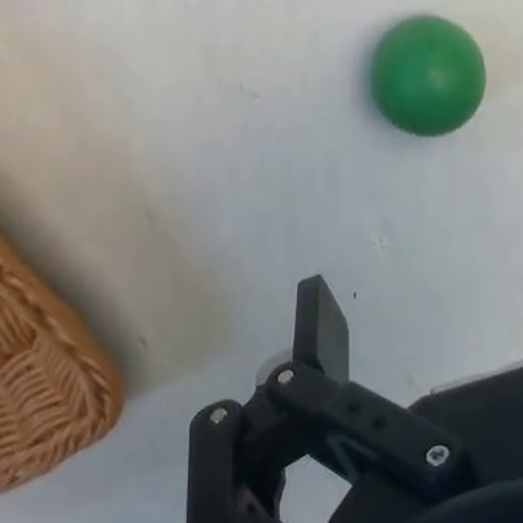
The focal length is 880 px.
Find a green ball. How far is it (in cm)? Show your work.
Pixel: (429, 64)
Opposite edges: (372, 75), (484, 75)
Apparent size = 484 - 372 = 112 px
True size ≈ 4.2 cm
Depth = focal length · true size / apparent size = 880 · 4.2 / 112 = 33.0 cm
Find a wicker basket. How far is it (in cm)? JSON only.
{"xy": [10, 389], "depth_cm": 41.4}
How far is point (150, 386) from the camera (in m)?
0.452
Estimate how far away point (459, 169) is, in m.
0.389
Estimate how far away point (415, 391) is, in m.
0.467
